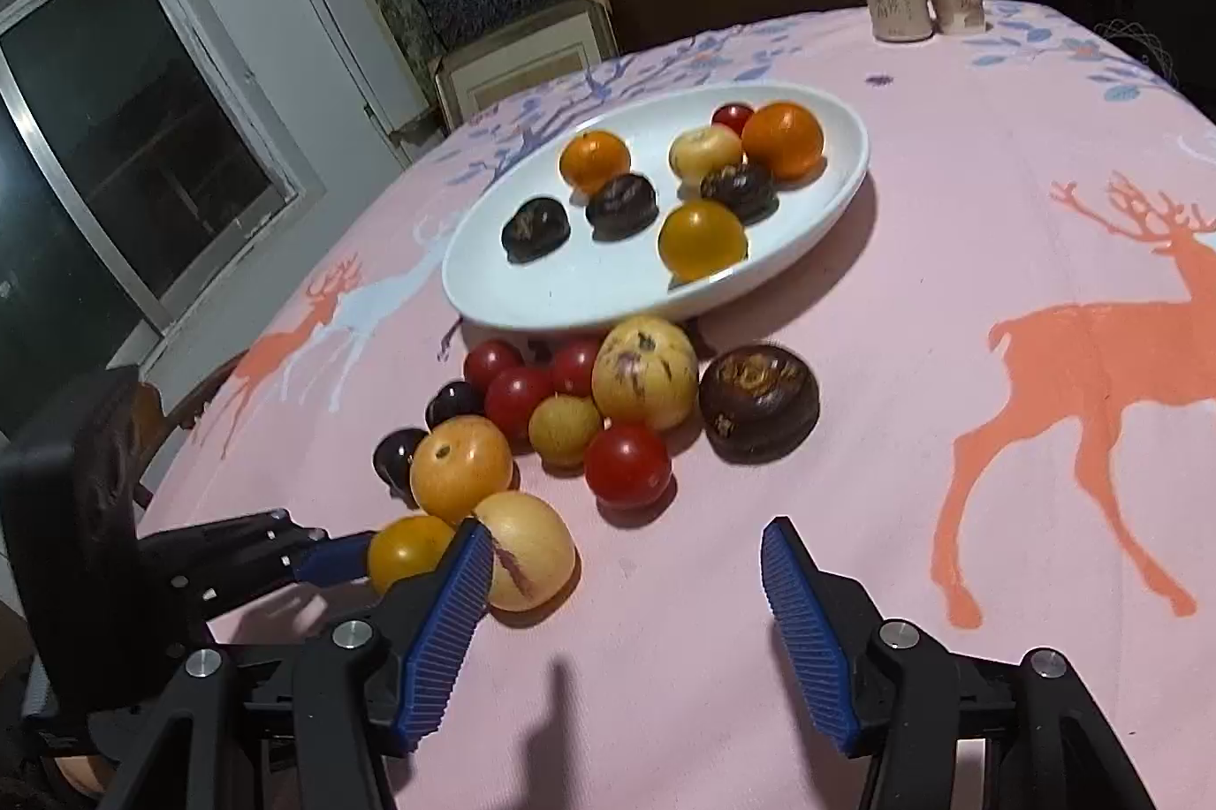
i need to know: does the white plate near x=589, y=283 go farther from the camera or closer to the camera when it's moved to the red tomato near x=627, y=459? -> Closer.
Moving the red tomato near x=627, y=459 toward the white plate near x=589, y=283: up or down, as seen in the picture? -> Up.
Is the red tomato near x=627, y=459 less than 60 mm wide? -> Yes.
